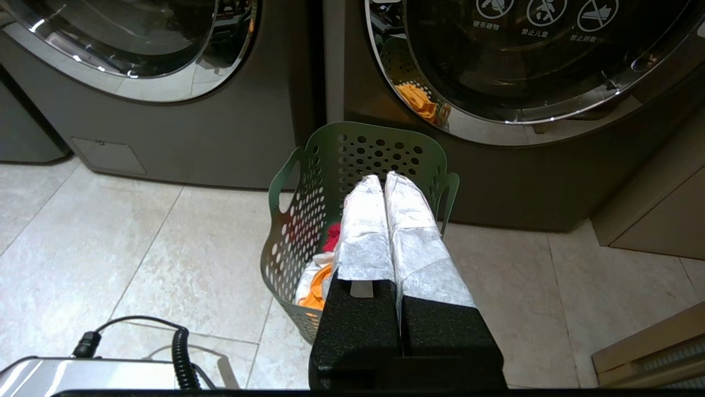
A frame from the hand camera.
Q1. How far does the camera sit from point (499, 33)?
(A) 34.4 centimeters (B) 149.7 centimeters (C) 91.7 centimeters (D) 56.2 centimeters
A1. (D) 56.2 centimeters

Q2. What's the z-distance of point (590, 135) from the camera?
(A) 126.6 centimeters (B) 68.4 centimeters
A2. (B) 68.4 centimeters

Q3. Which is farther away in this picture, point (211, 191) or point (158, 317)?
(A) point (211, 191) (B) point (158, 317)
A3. (A) point (211, 191)

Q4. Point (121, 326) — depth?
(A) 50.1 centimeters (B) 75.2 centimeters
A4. (B) 75.2 centimeters

